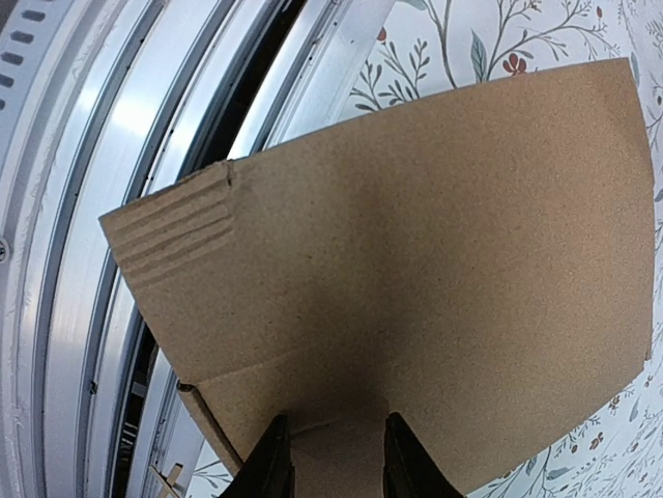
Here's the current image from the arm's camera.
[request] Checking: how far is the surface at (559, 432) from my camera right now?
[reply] Approx. 10.9 centimeters
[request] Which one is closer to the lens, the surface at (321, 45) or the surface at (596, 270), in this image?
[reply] The surface at (596, 270)
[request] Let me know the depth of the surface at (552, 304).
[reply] Approx. 9.7 centimeters
